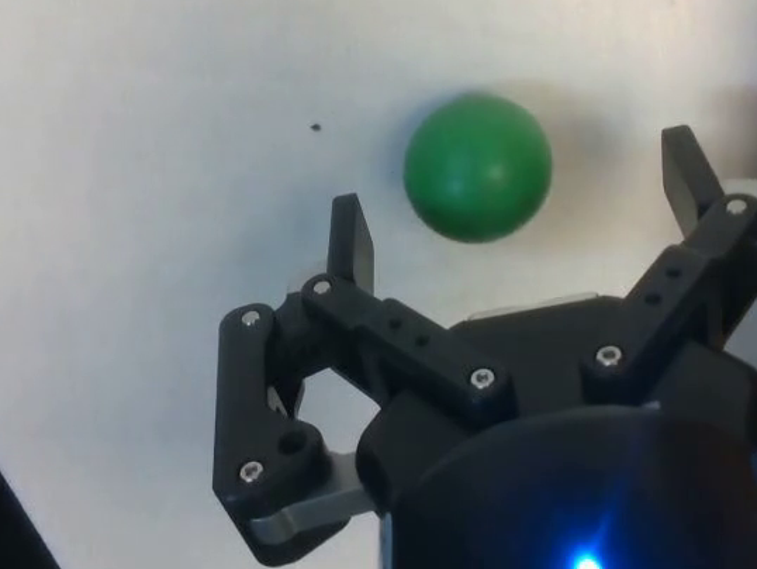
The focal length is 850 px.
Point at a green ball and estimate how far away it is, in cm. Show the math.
Position in the image: (476, 165)
Opposite edges: (424, 222), (532, 114)
Apparent size = sqrt((532 - 424)^2 + (222 - 114)^2) = 153 px
True size: about 4.4 cm
Depth = focal length * true size / apparent size = 850 * 4.4 / 153 = 24.4 cm
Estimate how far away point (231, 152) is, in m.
0.280
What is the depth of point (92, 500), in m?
0.406
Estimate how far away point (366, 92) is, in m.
0.264
